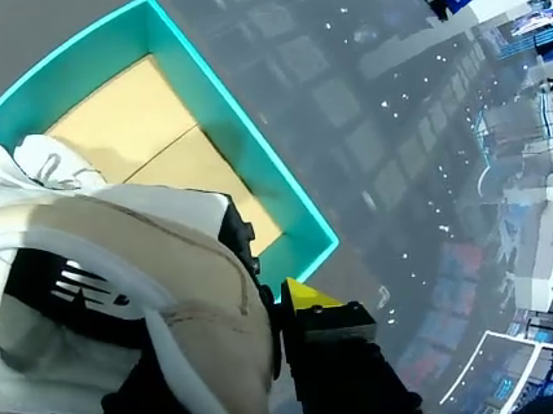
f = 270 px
Query: Give the 3D distance separating the spot at pixel [411, 54] and the spot at pixel [469, 146]. Use a full sentence.
Result: As the crow flies, the spot at pixel [411, 54] to the spot at pixel [469, 146] is 34.9cm.
Query: Would you say the spot at pixel [267, 225] sits under 20cm away from the camera?
Result: no
Query: how far apart the spot at pixel [373, 17] and the spot at pixel [135, 150]
Use a full sentence.
Result: The spot at pixel [373, 17] and the spot at pixel [135, 150] are 62.3cm apart.
Query: Which object lies further away from the lens, the spot at pixel [469, 146] or the spot at pixel [424, 189]? Use a full sentence.
Result: Between the spot at pixel [469, 146] and the spot at pixel [424, 189], the object deeper in the scene is the spot at pixel [469, 146].
